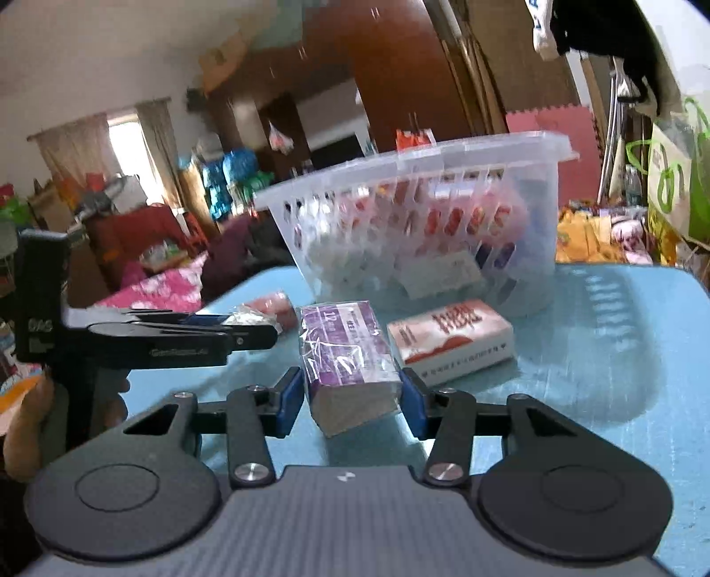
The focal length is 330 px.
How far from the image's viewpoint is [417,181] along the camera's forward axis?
212mm

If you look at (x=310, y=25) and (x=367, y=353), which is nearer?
(x=367, y=353)

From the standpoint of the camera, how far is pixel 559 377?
0.16 m

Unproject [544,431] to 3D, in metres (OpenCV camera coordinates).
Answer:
(0.050, 0.036, 0.071)

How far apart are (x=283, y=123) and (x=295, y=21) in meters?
1.12

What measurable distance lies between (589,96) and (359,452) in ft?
9.37

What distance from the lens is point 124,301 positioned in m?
1.33

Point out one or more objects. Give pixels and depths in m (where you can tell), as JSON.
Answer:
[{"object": "clear slotted basket", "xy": [426, 222]}, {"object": "red-and-white tissue pack", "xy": [452, 340], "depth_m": 0.183}, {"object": "purple tissue pack", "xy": [348, 360], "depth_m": 0.128}]

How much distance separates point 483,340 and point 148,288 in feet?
5.50

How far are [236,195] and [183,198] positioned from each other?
87.9cm

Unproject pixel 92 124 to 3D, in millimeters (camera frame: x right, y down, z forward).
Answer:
(-2777, -1829, 2356)

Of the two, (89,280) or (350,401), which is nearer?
(350,401)

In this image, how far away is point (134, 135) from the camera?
2822 mm

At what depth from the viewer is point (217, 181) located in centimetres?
307.1

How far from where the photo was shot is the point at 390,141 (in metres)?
2.33

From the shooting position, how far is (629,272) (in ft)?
0.73

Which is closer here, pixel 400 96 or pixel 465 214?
pixel 465 214

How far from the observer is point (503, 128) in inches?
82.79
